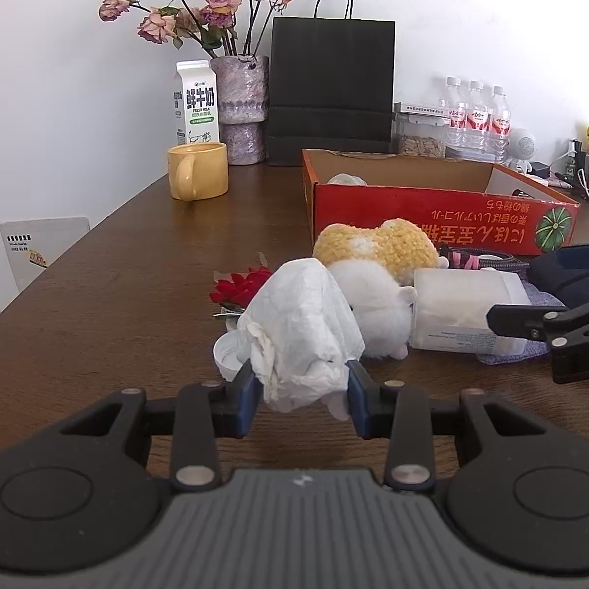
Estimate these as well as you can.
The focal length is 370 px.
Prompt: Give the 3D coordinates of the yellow mug relative to the camera origin, in mm, with the axis convention x right, y down, z forward.
Response: (-156, -163, 511)

Prompt: Compute the position of the white tissue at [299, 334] relative to the camera in mm. Axis convention: x right, y down, z forward.
Response: (-2, 19, 126)

